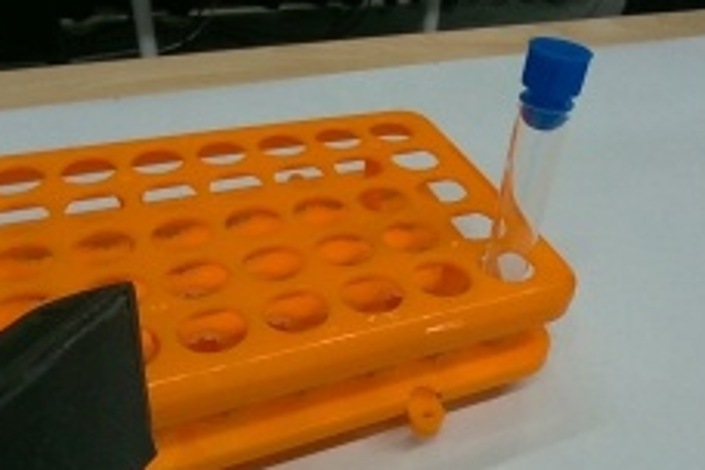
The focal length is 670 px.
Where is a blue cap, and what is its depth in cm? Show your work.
Pixel: (558, 60)
Opposite edges: (546, 110), (563, 41)
Size in the image = √((563 - 546)² + (110 - 41)²) = 71 px
Actual size ≈ 1.7 cm
Depth = focal length · actual size / size in the image = 670 · 1.7 / 71 = 16.0 cm
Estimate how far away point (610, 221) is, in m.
0.323
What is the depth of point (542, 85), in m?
0.169
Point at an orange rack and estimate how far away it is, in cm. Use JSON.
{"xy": [289, 233], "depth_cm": 21.2}
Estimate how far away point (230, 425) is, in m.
0.182
